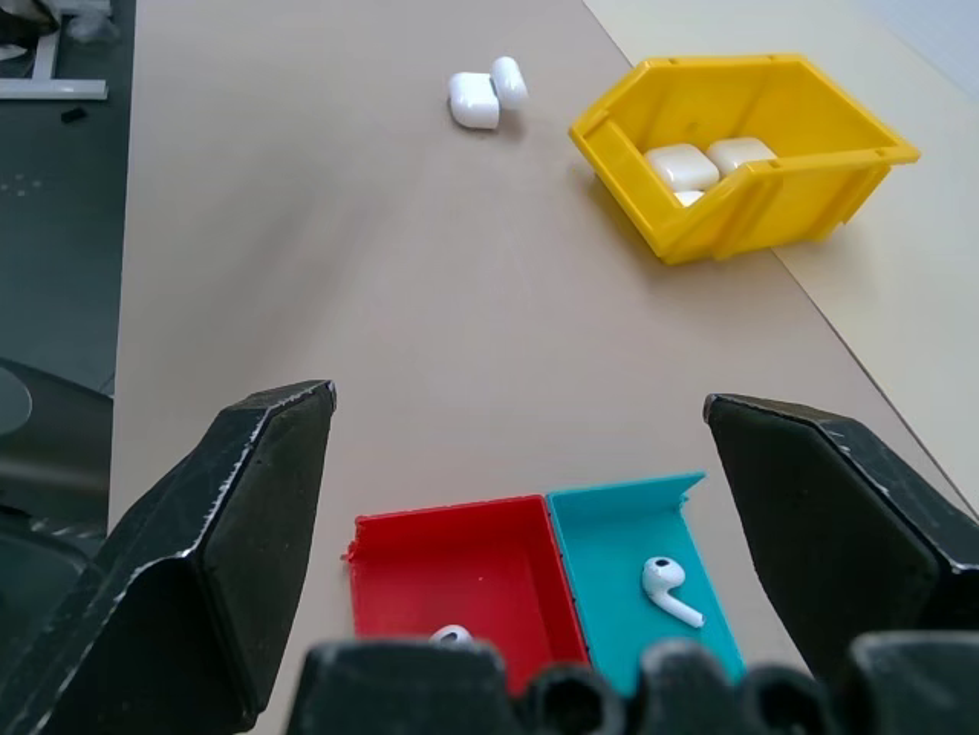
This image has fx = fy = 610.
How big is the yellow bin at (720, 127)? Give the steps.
Actual size ≈ 16.0 cm
Edge pixels: (659, 58), (819, 239)
Size in pixels = sqrt((819 - 659)^2 + (239 - 58)^2) = 242 px
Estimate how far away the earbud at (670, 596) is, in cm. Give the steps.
Actual size ≈ 2.5 cm
Edge pixels: (654, 557), (680, 620)
Size in pixels = sqrt((680 - 654)^2 + (620 - 557)^2) = 68 px
Depth = focal length * actual size / size in pixels = 610 * 2.5 / 68 = 22.4 cm
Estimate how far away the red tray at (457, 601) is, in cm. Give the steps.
Actual size ≈ 7.8 cm
Edge pixels: (353, 614), (568, 588)
Size in pixels = sqrt((568 - 353)^2 + (614 - 588)^2) = 217 px
Depth = focal length * actual size / size in pixels = 610 * 7.8 / 217 = 21.9 cm
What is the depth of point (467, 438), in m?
0.274
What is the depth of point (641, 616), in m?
0.236
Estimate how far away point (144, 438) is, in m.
0.248
